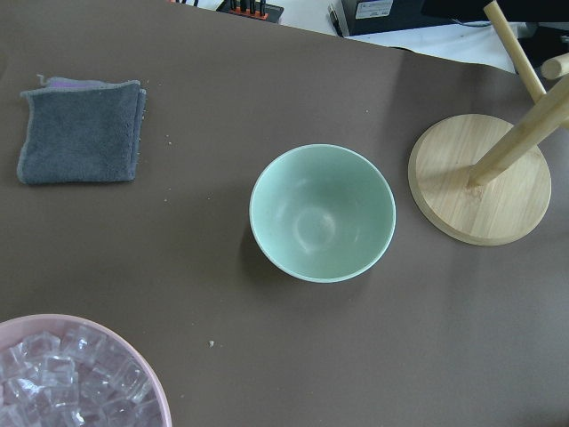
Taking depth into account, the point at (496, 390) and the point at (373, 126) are 0.295 meters apart.
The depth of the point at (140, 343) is 0.397 meters.
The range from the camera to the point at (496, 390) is 0.382 meters.
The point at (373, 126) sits 0.471 meters from the camera.
